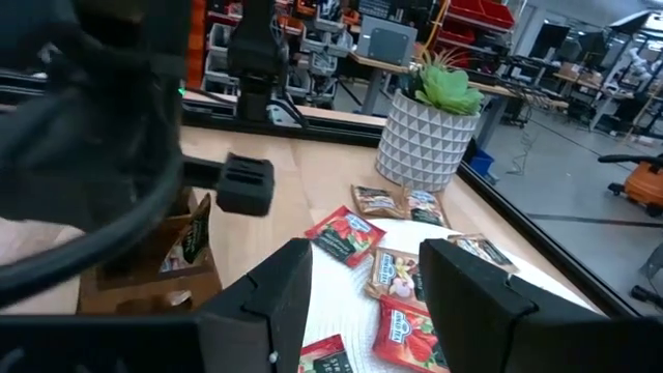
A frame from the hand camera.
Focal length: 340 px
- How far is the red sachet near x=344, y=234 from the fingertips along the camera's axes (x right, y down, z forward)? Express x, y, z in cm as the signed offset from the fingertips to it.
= [0.3, 3.1, 25.3]
